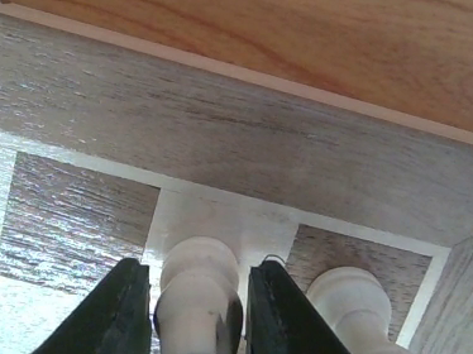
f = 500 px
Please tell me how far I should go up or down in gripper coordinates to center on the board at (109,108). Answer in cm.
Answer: Go 2.9 cm up.
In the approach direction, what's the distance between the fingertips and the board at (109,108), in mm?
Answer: 19 mm along the approach axis.
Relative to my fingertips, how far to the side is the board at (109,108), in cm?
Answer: 1.9 cm left, roughly.
